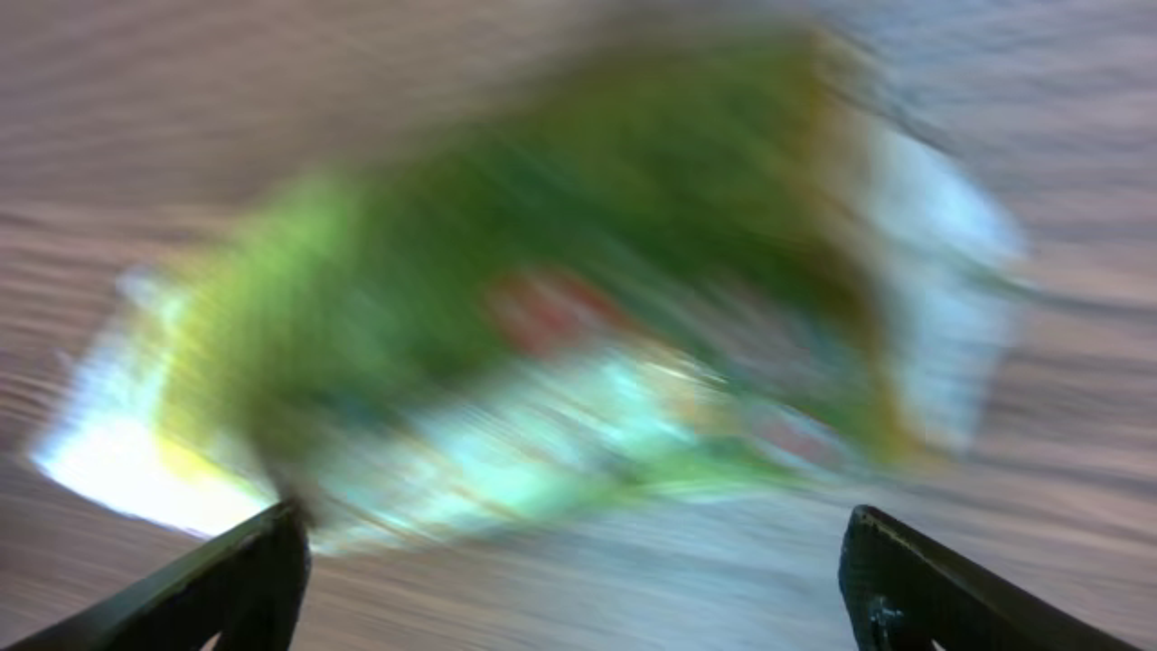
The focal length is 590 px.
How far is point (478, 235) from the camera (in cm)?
11.6
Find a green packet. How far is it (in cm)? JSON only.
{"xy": [653, 299], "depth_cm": 10.9}
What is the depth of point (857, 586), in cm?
9.1
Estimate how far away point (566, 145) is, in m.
0.108
